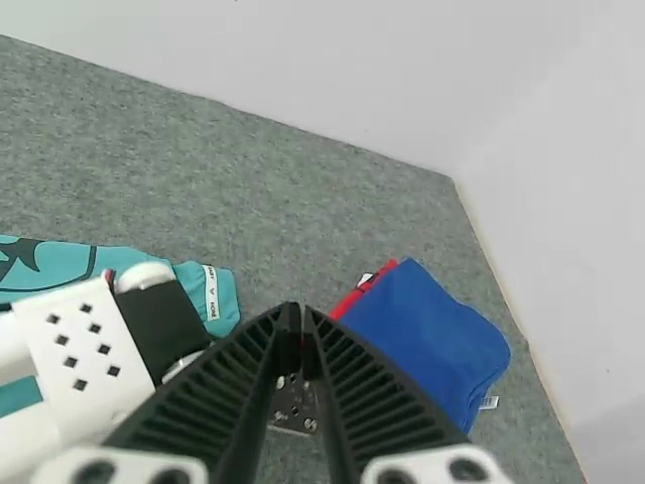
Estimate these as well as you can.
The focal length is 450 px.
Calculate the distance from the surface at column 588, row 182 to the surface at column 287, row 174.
The vector from the surface at column 588, row 182 to the surface at column 287, row 174 has a length of 357 mm.
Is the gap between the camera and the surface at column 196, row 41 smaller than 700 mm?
Yes.
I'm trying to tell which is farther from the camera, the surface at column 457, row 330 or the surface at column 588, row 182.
In this photo, of the surface at column 457, row 330 and the surface at column 588, row 182, the more distant one is the surface at column 588, row 182.
